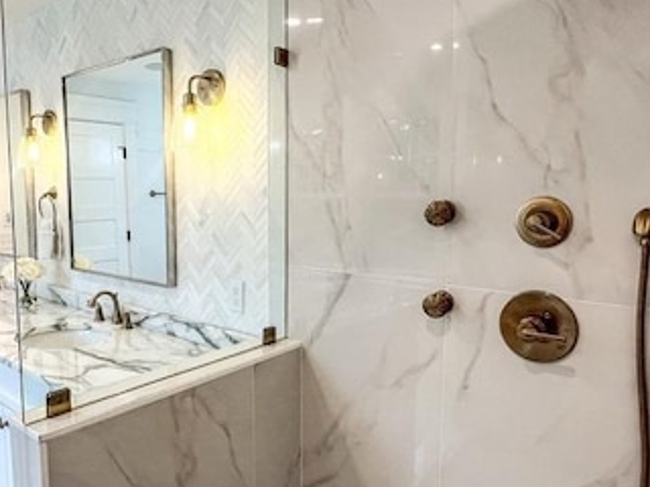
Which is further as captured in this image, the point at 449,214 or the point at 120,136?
the point at 120,136

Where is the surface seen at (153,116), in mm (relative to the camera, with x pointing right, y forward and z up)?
(-693, 2017, 503)

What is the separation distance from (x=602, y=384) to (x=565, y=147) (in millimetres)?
547

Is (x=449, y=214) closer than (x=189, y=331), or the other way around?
(x=449, y=214)

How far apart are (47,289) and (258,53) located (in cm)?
123

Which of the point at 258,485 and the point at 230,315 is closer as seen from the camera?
the point at 258,485

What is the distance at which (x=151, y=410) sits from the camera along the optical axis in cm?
127

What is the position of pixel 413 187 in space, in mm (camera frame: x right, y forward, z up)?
(232, 1485, 154)

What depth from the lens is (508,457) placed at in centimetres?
139

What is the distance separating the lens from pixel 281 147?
1751 millimetres

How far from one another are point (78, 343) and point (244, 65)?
1151 millimetres

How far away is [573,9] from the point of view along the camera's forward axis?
124cm

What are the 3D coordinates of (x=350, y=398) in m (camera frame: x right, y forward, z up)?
(0.07, 1.65, -0.48)

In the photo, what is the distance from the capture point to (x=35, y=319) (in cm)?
179

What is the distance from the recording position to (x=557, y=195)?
1.28 meters

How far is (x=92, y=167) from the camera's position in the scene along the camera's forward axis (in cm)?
200

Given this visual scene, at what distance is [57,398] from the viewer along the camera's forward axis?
116 centimetres

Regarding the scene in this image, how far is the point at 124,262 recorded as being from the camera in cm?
211

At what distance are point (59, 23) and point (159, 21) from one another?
1.30ft

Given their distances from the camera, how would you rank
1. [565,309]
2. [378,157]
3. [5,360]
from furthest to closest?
[5,360] > [378,157] > [565,309]

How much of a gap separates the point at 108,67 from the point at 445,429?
5.98 ft

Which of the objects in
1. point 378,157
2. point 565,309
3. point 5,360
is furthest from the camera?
point 5,360

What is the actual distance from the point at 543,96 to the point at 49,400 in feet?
4.41
